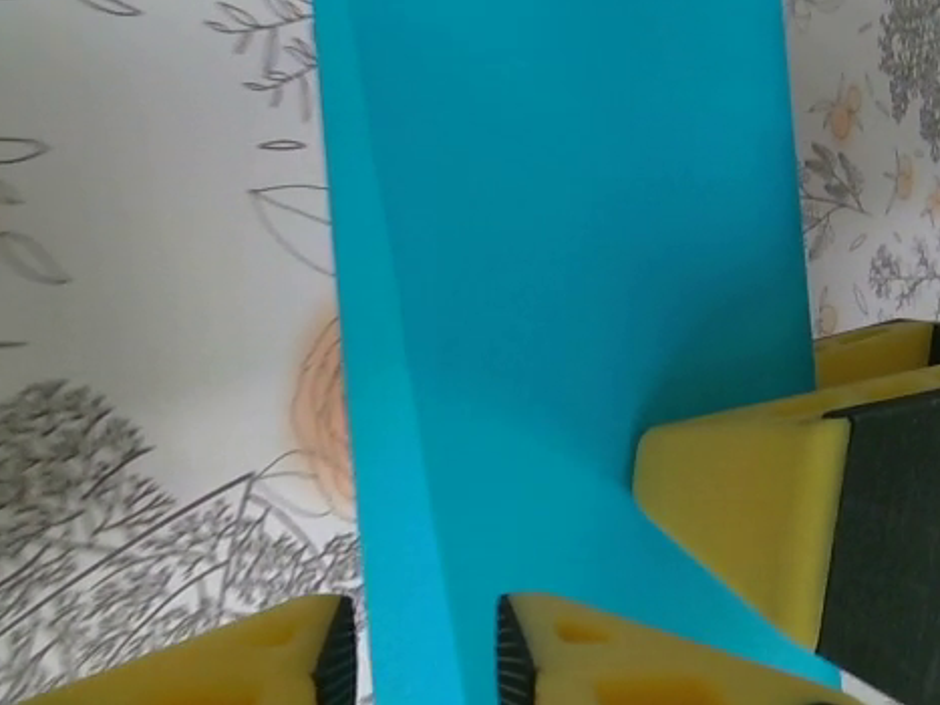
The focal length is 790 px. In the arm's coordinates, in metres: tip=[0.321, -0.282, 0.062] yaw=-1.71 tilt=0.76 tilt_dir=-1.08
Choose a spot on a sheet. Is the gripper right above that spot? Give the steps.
Sheet: pixel (564, 216)
Where the gripper would land: (258, 543)
Error right in the image: about 0.052 m
Error up in the image: about 0.055 m
Image right, in the arm's axes = (cos(yaw), sin(yaw)) = (cos(-1.71), sin(-1.71)) = (-0.139, -0.990)
Image up, in the arm's axes = (-sin(yaw), cos(yaw)) = (0.990, -0.139)
Move = error right * image right + error up * image up = 0.052 * (-0.139, -0.990) + 0.055 * (0.990, -0.139) = (0.047, -0.059) m
Goal = tip + move = (0.321, -0.282) + (0.047, -0.059) = (0.368, -0.341) m
Length of the move = sqrt(0.047^2 + (-0.059)^2) = 0.075 m
Lined up (within 0.02 m)? 0.075 >= 0.02, so no
